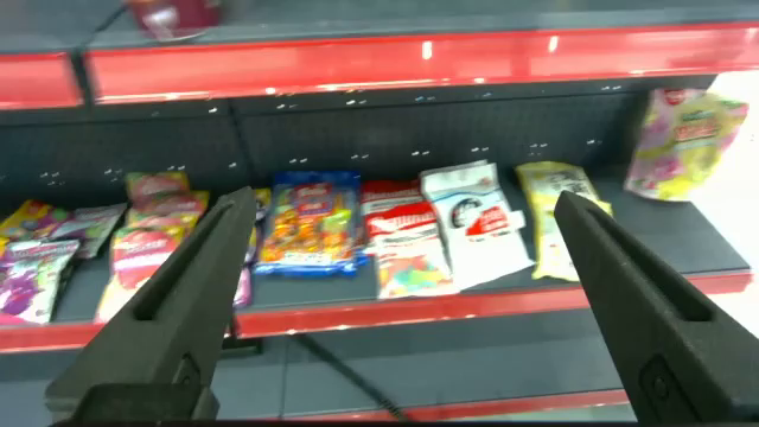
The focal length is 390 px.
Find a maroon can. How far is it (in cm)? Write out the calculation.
Position in the image: (174, 19)
Edges: (136, 20), (218, 20)
Size in the image = 218 - 136 = 82 px
Real size ≈ 6.3 cm
Distance = focal length · real size / size in the image = 390 · 6.3 / 82 = 30.0 cm
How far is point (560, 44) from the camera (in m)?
0.322
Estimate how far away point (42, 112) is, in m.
0.642
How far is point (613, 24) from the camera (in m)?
0.324
